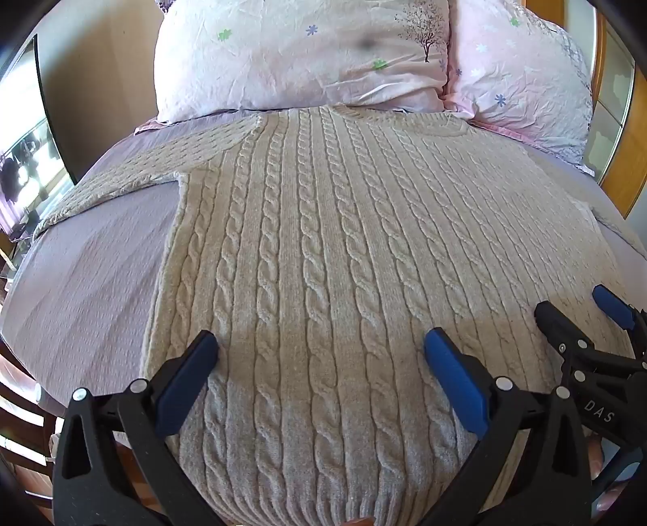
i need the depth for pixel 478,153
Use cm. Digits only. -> 22.1
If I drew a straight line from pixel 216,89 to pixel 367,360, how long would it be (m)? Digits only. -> 0.414
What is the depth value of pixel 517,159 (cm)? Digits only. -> 22.8
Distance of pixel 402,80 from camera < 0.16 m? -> No.
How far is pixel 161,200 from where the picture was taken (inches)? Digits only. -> 7.4
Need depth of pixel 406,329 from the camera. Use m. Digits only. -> 0.109
